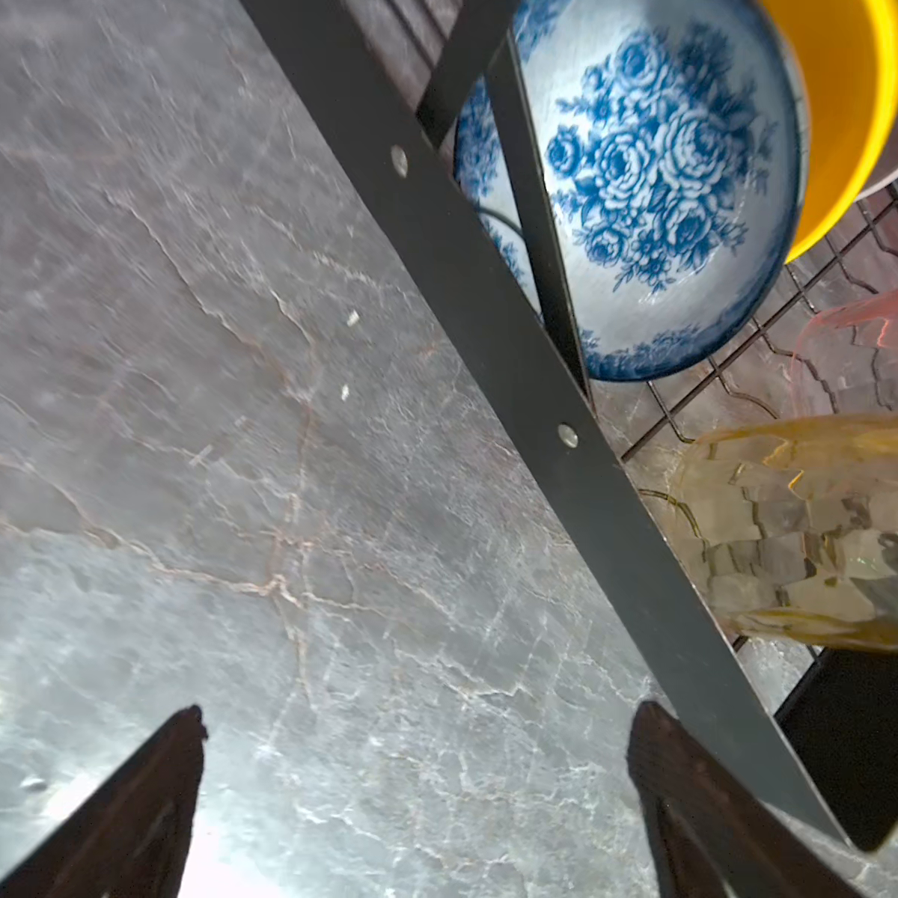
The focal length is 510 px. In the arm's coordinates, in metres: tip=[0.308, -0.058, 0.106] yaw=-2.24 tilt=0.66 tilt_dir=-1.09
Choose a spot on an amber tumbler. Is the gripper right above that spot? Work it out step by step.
Amber tumbler: pixel (893, 536)
Going straight down, the gripper lands at: (329, 628)
Gap right in the image ≈ 0.143 m
Gap up in the image ≈ 0.033 m
Image right, in the arm's axes = (cos(yaw), sin(yaw)) = (cos(-2.24), sin(-2.24)) = (-0.620, -0.784)
Image up, in the arm's axes = (-sin(yaw), cos(yaw)) = (0.784, -0.620)
Move = gap right · image right + gap up · image up = 0.143 · (-0.620, -0.784) + 0.033 · (0.784, -0.620) = (-0.063, -0.133) m
Target = tip + move = (0.308, -0.058) + (-0.063, -0.133) = (0.245, -0.191) m
Distance to move = √((-0.063)² + (-0.133)²) = 0.147 m
Lined up (within 0.02 m)? 0.147 ≥ 0.02, so no
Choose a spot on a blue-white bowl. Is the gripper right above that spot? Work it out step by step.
Blue-white bowl: pixel (652, 178)
Going straight down, the gripper lands at: (329, 628)
Gap right in the image ≈ 0.108 m
Gap up in the image ≈ 0.155 m
Image right, in the arm's axes = (cos(yaw), sin(yaw)) = (cos(-2.24), sin(-2.24)) = (-0.620, -0.784)
Image up, in the arm's axes = (-sin(yaw), cos(yaw)) = (0.784, -0.620)
Move = gap right · image right + gap up · image up = 0.108 · (-0.620, -0.784) + 0.155 · (0.784, -0.620) = (0.055, -0.181) m
Target = tip + move = (0.308, -0.058) + (0.055, -0.181) = (0.363, -0.239) m
Distance to move = √(0.055² + (-0.181)²) = 0.189 m
Lined up (within 0.02 m)? 0.189 ≥ 0.02, so no
